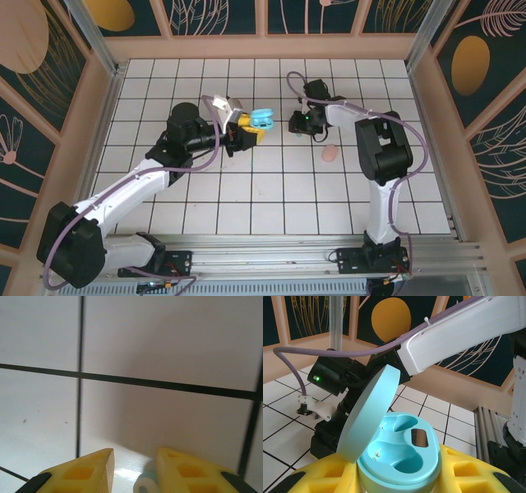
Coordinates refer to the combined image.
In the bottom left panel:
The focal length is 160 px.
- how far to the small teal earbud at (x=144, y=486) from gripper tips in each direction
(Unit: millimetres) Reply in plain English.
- Approximately 6 mm to the right, 22 mm down and 4 mm back.
